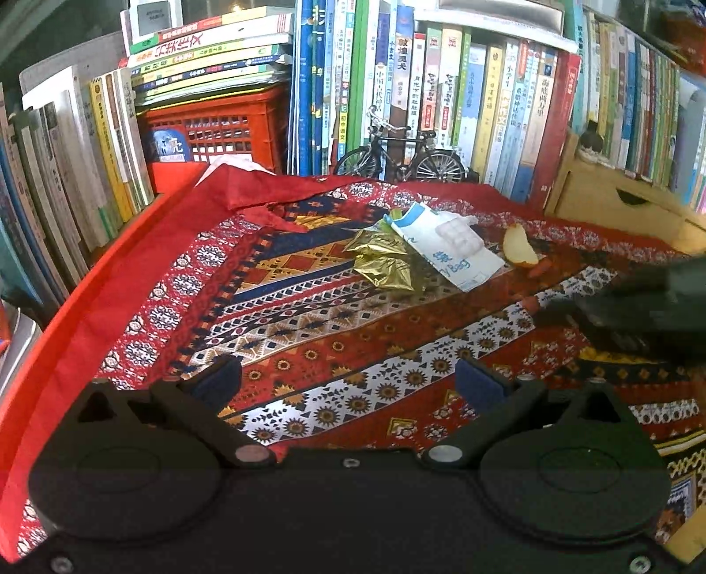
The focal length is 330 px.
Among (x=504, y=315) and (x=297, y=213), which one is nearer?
(x=504, y=315)

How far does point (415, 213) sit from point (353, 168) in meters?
0.12

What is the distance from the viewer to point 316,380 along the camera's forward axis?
0.23 m

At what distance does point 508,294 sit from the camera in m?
0.29

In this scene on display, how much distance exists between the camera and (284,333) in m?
0.25

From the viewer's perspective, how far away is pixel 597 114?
0.33 meters

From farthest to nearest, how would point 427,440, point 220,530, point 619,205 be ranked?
point 619,205, point 427,440, point 220,530

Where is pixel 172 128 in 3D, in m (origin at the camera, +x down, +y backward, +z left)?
(-0.216, -0.388, 0.257)

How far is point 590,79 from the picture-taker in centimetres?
29.7

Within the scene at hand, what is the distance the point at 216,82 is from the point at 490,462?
0.44m

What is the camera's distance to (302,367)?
23.6cm

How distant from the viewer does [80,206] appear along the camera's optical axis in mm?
301

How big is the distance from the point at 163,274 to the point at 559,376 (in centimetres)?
36.3

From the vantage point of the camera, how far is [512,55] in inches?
11.72

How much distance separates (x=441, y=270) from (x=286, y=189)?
20.8cm

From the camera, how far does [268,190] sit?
0.37 metres

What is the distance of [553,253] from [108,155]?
583 mm

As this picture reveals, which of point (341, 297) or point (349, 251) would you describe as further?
point (349, 251)

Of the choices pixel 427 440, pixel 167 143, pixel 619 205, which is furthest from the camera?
pixel 167 143

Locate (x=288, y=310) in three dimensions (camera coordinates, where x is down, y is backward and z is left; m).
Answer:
(0.027, -0.271, 0.052)

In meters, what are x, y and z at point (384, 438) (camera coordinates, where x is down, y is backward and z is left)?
(0.105, -0.198, -0.022)

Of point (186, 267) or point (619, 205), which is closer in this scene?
point (186, 267)

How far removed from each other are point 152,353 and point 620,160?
636 mm
